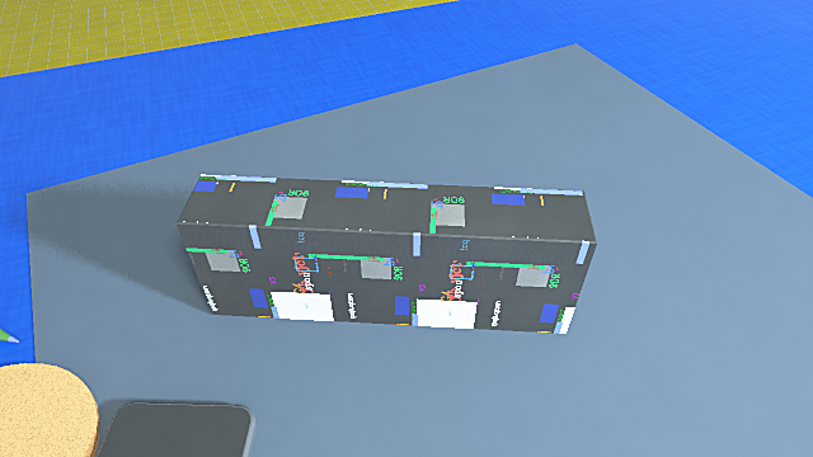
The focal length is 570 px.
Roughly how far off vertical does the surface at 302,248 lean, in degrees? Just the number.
0
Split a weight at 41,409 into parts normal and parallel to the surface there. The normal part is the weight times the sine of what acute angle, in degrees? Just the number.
90
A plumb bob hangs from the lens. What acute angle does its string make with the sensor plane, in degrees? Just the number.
45
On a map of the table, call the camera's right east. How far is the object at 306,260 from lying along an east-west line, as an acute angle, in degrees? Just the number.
4
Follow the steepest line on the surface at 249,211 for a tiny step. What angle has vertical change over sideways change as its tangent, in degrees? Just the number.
0
